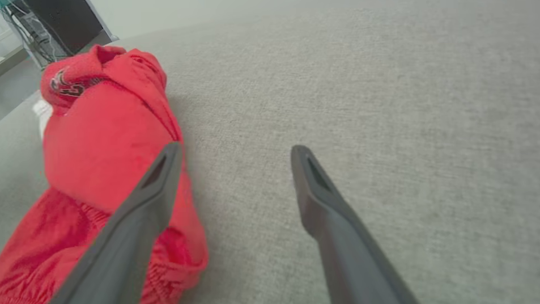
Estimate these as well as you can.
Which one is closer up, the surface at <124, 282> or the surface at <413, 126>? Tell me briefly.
The surface at <124, 282>, it seems.
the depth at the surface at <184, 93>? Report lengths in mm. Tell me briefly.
I'd estimate 258 millimeters.
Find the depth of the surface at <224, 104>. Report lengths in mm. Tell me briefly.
Approximately 227 millimeters.
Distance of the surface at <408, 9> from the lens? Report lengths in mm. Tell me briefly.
Approximately 272 millimeters.
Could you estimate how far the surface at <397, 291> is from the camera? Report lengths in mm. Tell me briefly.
Its depth is about 63 millimeters.
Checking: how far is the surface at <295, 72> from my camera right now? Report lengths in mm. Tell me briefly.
The depth is 233 millimeters.
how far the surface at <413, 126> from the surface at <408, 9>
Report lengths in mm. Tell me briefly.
Approximately 171 millimeters.
